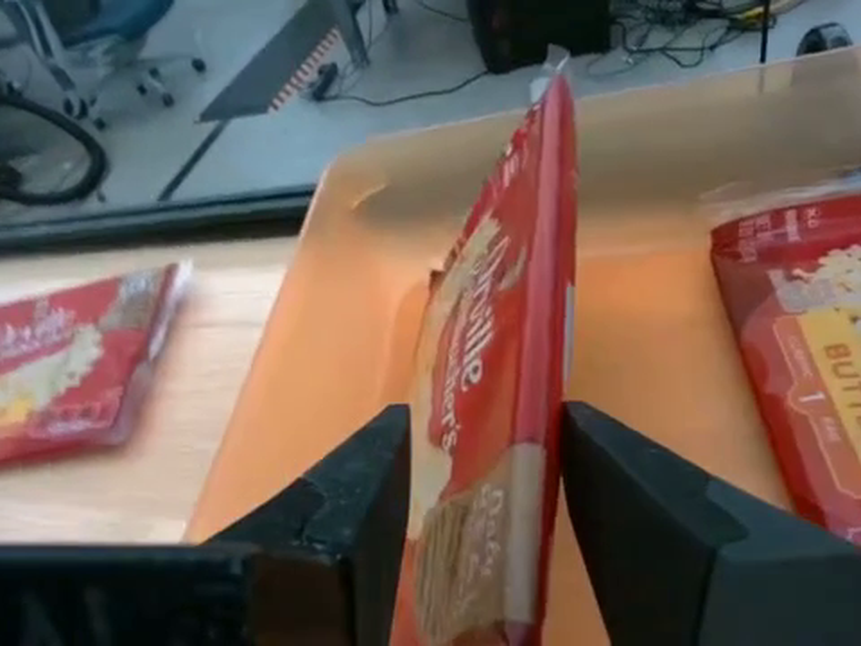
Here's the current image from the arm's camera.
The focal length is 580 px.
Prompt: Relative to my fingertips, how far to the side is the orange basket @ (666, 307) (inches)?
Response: 3.0 right

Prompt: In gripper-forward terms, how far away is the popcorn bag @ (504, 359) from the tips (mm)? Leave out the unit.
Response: 6

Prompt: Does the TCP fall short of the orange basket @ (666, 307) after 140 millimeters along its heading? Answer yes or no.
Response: No.

